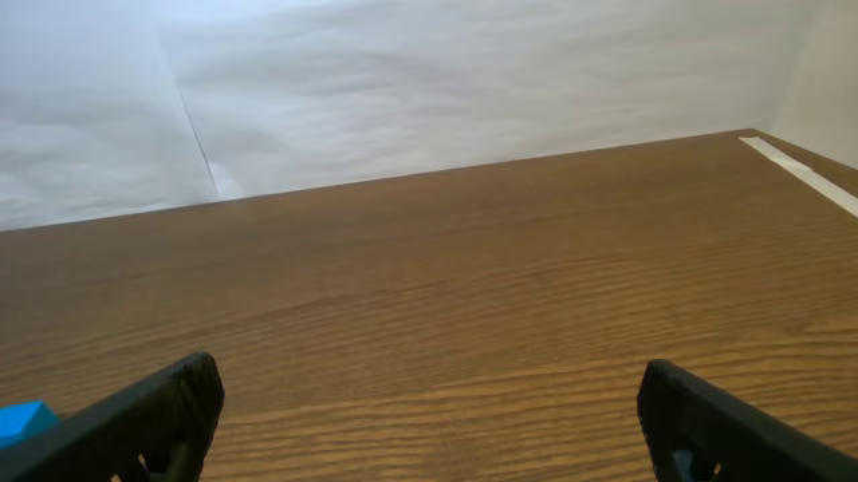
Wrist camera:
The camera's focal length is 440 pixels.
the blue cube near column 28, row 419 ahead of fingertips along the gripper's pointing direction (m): 0.122
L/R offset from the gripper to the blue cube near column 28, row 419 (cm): left by 26.7
